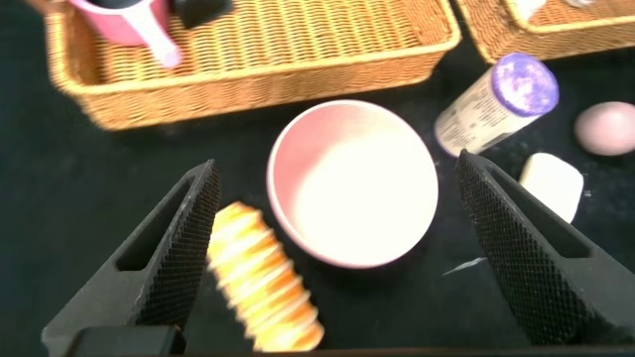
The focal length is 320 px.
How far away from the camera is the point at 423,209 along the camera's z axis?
29.1 cm

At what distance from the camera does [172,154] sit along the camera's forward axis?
13.08 inches

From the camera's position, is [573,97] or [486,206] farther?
[573,97]

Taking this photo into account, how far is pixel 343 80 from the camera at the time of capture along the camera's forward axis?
0.360 m

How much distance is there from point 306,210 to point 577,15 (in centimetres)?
52.2

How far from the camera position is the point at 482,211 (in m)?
0.103

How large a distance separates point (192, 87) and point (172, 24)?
0.420 feet

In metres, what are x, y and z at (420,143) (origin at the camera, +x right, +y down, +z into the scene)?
(0.101, -0.031, 0.297)

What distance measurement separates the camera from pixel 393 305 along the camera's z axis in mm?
317

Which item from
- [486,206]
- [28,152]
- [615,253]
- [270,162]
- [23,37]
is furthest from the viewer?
[615,253]

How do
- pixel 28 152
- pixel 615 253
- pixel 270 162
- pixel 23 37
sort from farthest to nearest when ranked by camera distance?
pixel 615 253 > pixel 23 37 > pixel 28 152 > pixel 270 162

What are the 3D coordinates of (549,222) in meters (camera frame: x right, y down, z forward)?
(0.064, 0.012, 0.085)

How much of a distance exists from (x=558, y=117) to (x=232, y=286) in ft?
1.506

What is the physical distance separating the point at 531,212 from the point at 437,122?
0.318 meters

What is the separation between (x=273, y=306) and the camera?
0.875 feet

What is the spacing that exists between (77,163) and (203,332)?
20.6 centimetres

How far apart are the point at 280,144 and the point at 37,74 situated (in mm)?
281

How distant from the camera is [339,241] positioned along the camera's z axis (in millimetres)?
321

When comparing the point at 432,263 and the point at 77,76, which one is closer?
the point at 77,76

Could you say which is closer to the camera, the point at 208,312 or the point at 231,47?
the point at 208,312

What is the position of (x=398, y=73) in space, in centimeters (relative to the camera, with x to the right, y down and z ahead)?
(10.3, -12.2, 37.9)

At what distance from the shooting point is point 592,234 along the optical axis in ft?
1.237

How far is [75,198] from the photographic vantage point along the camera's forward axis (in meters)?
0.303
